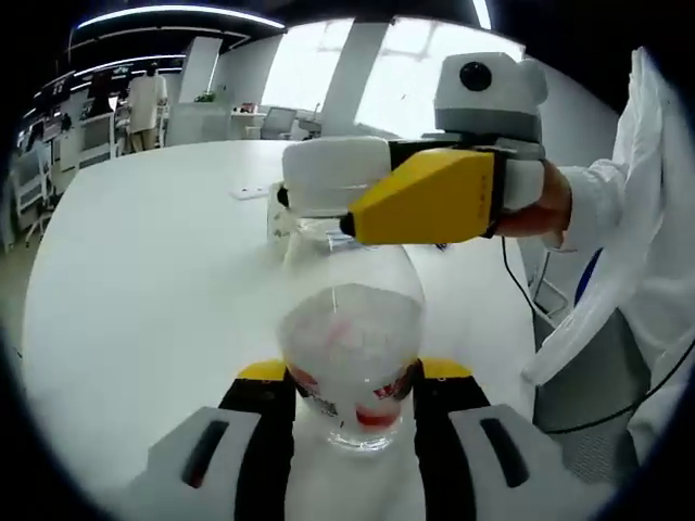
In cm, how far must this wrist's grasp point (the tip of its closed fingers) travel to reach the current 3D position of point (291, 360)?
5.0

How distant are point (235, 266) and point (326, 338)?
0.707 feet

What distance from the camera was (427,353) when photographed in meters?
0.225

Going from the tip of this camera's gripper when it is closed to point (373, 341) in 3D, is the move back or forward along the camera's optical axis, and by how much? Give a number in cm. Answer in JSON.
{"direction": "back", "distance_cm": 5.3}

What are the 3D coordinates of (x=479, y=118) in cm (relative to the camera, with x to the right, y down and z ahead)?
(7.8, -8.7, 10.8)

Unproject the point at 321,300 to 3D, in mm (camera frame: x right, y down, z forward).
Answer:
(-10, 13, 71)

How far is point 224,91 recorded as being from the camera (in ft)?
12.509

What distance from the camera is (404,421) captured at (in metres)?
0.153

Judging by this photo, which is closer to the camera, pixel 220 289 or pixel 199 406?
pixel 199 406

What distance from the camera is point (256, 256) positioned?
0.880ft

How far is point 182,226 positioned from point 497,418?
380 millimetres

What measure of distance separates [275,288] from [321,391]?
6.92 inches

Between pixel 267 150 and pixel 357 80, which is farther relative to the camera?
pixel 357 80

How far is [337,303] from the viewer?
7.0 cm

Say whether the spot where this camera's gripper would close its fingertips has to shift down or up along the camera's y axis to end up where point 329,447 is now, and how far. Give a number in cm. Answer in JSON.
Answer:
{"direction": "down", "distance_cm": 8.6}

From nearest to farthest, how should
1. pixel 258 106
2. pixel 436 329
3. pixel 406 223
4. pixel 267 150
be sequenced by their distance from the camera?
1. pixel 406 223
2. pixel 436 329
3. pixel 267 150
4. pixel 258 106

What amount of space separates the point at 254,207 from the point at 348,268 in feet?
1.168

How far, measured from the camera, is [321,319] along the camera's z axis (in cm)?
7.2

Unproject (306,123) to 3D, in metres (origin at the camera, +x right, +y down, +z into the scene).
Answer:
(-0.639, -1.797, 2.616)

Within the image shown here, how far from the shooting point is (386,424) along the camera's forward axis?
9.6cm

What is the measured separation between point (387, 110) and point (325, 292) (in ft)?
9.833

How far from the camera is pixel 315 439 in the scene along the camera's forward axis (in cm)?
12.5

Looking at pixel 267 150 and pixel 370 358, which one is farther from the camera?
pixel 267 150

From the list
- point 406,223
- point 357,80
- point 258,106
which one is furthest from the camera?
point 258,106

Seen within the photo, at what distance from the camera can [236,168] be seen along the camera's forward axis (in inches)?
19.94

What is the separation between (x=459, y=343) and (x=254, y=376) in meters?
0.246

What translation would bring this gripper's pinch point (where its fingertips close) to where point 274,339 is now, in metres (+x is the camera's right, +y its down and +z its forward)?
(-0.070, 0.022, 0.063)
